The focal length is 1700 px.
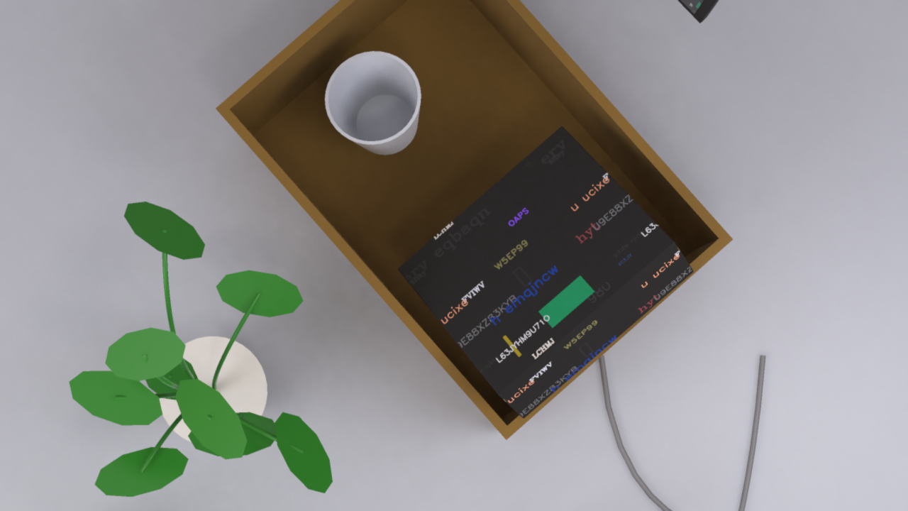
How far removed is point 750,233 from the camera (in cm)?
163.2

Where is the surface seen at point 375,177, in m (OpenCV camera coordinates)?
(-0.075, -0.075, 1.635)

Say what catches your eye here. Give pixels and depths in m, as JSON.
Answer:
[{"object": "box", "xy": [545, 271], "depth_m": 1.440}]

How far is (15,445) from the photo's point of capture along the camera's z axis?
1.624 metres

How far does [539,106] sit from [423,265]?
237 mm

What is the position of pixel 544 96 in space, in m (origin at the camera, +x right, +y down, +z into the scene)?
(0.087, -0.153, 1.639)

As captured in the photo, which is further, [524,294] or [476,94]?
[476,94]

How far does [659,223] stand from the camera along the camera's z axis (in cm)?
163.1

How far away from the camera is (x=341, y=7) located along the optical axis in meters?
1.476

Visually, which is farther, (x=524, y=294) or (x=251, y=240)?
(x=251, y=240)

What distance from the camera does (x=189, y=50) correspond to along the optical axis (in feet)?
5.402

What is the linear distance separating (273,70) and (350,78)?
9.7 centimetres

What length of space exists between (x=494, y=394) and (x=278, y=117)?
33.7 centimetres

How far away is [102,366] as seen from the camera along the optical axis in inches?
64.11

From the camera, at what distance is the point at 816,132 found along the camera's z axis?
1.638m

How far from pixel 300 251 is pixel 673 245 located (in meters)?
0.401

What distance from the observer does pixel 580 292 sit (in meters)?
1.417

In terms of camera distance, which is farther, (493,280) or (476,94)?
(476,94)
